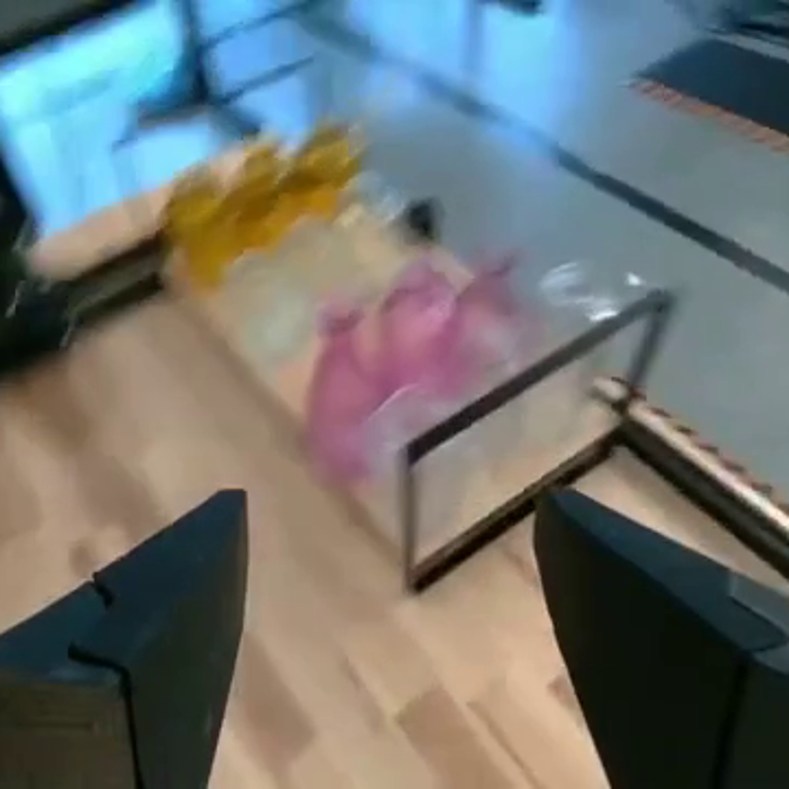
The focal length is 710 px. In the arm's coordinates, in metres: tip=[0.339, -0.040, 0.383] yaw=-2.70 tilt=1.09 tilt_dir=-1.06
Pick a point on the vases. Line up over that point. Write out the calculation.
Vases: pixel (391, 362)
Where the gripper would land: below the image
Offset right in the image ≈ -0.004 m
Offset up in the image ≈ 0.294 m
Image right, in the arm's axes = (cos(yaw), sin(yaw)) = (cos(-2.70), sin(-2.70)) = (-0.904, -0.427)
Image up, in the arm's axes = (-sin(yaw), cos(yaw)) = (0.427, -0.904)
Move = offset right × image right + offset up × image up = -0.004 × (-0.904, -0.427) + 0.294 × (0.427, -0.904) = (0.129, -0.264) m
Goal = tip + move = (0.339, -0.040) + (0.129, -0.264) = (0.468, -0.304) m
Distance to move = √(0.129² + (-0.264)²) = 0.294 m
Lined up already (within 0.02 m)? 0.294 ≥ 0.02, so no
